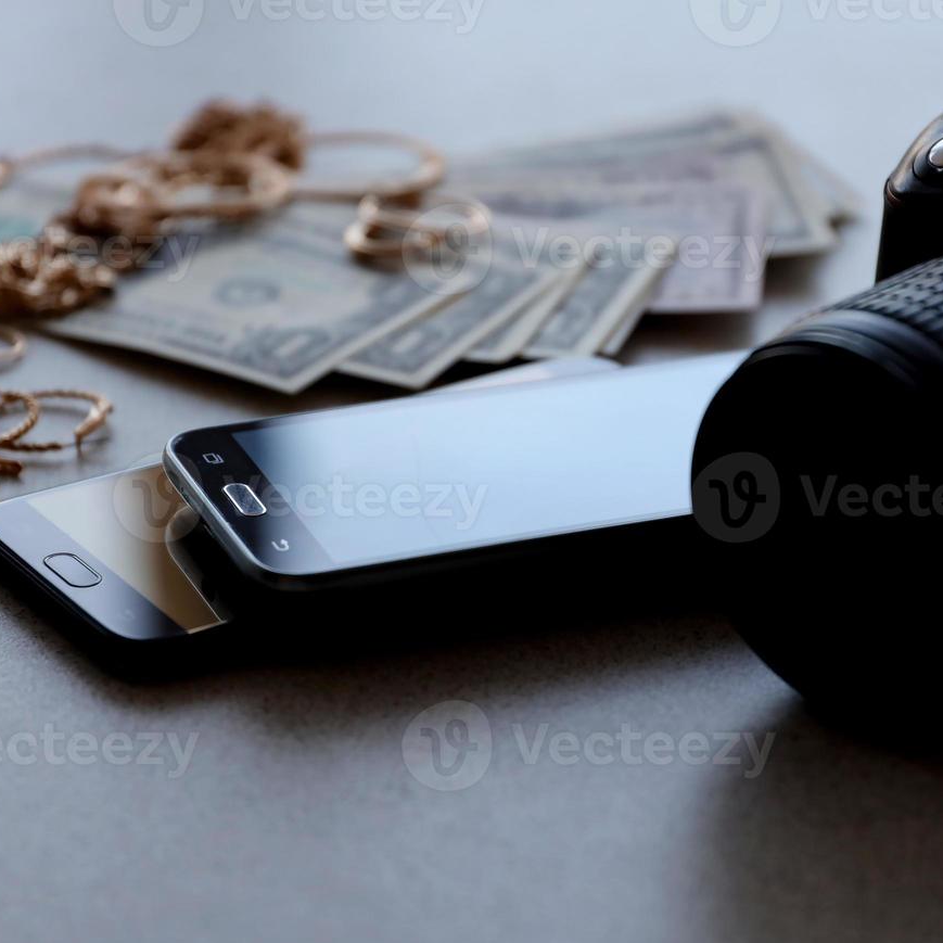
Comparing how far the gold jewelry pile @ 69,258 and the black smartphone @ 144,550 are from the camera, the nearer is the black smartphone.
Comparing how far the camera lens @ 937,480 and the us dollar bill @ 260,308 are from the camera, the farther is the us dollar bill.
